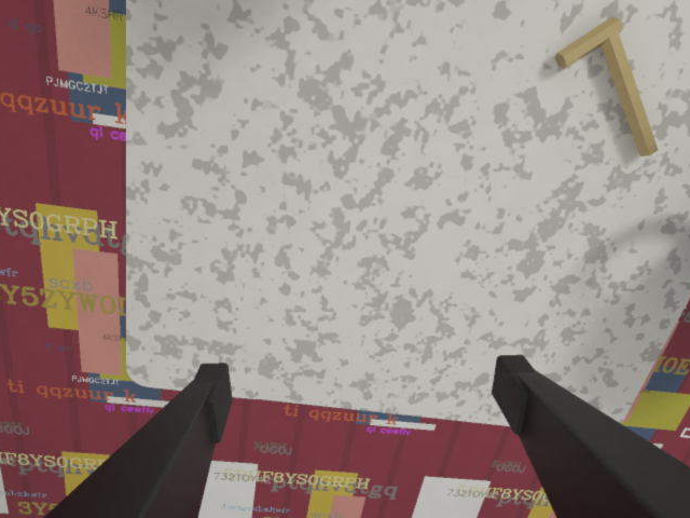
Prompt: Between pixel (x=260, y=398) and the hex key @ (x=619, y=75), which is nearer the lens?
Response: The hex key @ (x=619, y=75)

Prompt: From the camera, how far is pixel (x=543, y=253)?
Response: 25.6 cm

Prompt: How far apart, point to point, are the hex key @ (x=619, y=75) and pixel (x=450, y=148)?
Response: 8.8 cm

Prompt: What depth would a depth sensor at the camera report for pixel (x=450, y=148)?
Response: 22.8 cm

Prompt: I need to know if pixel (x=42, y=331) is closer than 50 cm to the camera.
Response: Yes

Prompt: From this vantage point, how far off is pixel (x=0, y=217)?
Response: 22.3 cm

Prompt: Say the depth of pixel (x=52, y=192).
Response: 22.0 cm

